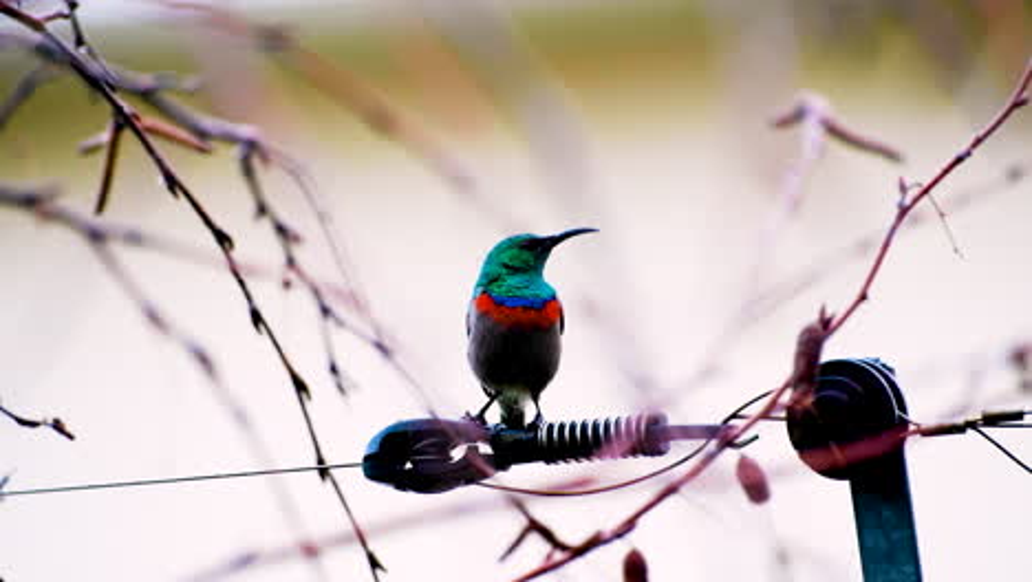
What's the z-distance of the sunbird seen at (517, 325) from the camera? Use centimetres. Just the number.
89.1
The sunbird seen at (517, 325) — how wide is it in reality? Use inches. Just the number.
1.8
